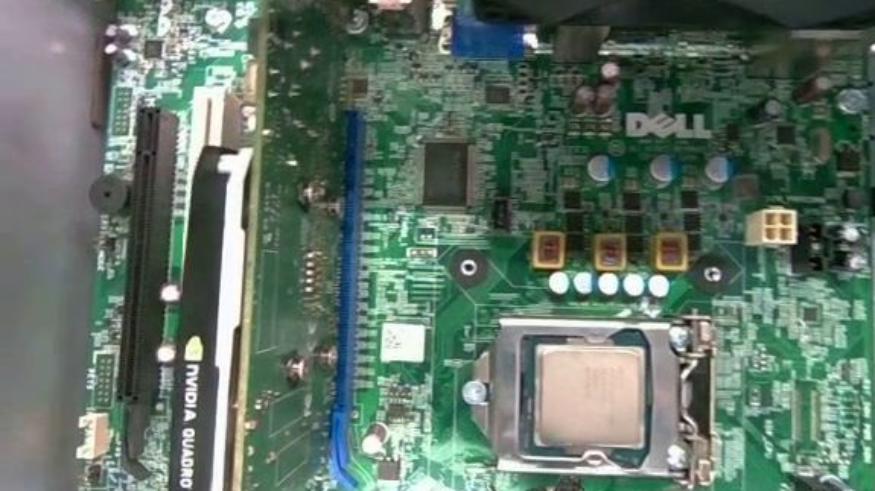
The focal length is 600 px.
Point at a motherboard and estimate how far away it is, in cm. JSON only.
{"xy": [454, 285], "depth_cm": 18.7}
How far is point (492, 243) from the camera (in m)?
0.188
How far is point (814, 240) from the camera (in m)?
0.180
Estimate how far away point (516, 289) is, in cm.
18.7
